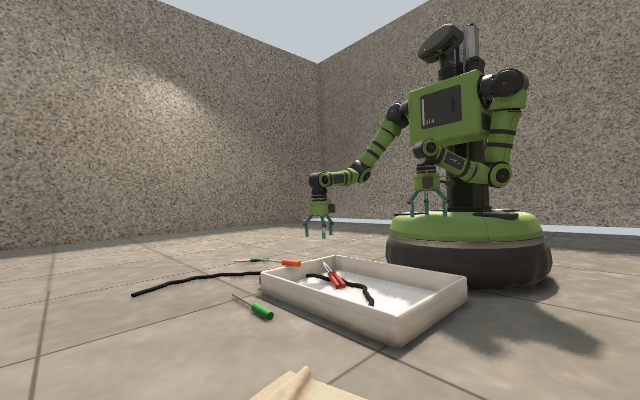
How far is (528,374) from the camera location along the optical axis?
0.490 metres

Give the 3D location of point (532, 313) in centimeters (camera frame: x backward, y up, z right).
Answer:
(-73.2, -29.5, 55.2)

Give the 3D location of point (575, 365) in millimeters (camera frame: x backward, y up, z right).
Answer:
(-510, -299, 462)

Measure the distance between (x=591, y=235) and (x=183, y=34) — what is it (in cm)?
430.7

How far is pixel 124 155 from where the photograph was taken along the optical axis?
113.89 inches

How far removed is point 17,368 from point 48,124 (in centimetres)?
284.6

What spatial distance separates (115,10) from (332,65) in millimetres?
2812

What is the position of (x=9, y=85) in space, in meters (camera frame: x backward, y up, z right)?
(-2.364, 0.960, -2.604)

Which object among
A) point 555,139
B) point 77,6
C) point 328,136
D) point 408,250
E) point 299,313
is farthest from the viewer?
point 328,136

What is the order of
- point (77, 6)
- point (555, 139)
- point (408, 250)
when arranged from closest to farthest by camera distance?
1. point (408, 250)
2. point (555, 139)
3. point (77, 6)

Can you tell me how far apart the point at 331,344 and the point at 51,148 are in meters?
3.189

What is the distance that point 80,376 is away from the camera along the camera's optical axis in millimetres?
536

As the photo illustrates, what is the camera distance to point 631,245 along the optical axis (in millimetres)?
1529

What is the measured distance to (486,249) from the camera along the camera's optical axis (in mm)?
888

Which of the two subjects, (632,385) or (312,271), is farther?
(312,271)

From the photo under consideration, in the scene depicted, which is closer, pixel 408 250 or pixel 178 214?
pixel 408 250

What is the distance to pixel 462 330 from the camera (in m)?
0.657

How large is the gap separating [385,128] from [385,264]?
0.599 metres

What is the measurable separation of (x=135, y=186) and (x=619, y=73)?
442.4 cm

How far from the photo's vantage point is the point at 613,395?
17.03 inches

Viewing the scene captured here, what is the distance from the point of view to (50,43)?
2539mm

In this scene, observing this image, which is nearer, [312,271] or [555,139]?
[312,271]

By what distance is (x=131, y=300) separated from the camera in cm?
95.8
